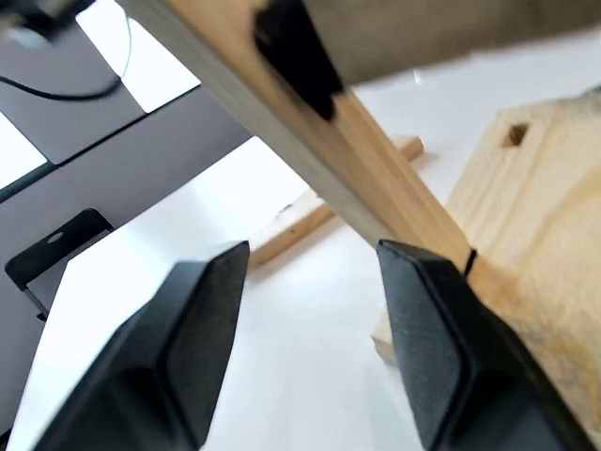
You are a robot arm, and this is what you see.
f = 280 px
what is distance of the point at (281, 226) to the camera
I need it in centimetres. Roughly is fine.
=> About 27 centimetres
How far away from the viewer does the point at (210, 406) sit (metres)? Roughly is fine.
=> About 0.07 metres
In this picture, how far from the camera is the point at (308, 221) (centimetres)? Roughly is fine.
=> About 27 centimetres
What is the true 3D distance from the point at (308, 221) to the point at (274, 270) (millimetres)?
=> About 57 millimetres
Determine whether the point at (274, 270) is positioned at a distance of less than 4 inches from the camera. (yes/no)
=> No
